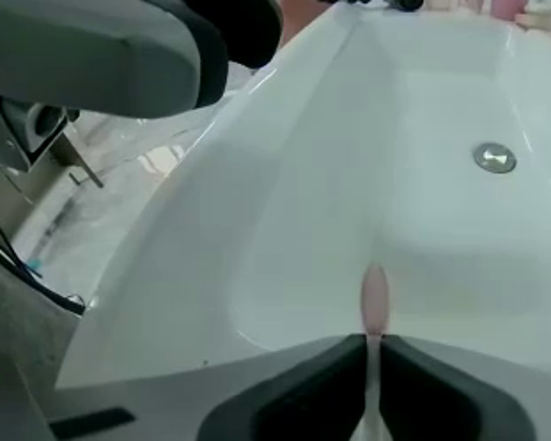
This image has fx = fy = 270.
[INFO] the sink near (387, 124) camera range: 393 mm
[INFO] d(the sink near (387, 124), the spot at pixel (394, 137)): 33 mm
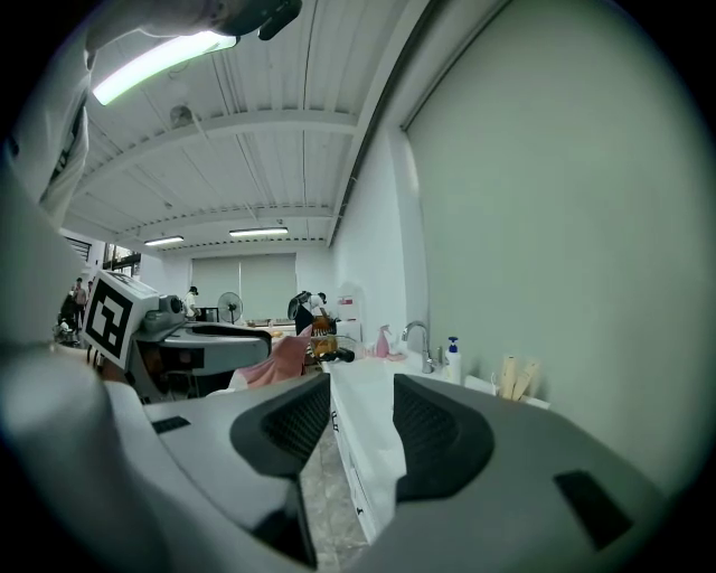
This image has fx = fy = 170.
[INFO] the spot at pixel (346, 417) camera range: 436 mm
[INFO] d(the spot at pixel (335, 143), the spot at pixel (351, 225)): 1089 mm
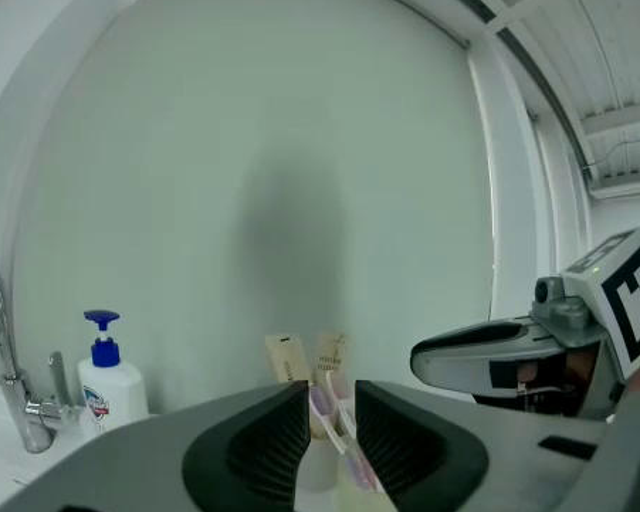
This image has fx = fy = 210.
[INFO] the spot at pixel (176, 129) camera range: 383 mm
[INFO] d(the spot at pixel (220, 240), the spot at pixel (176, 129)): 264 mm
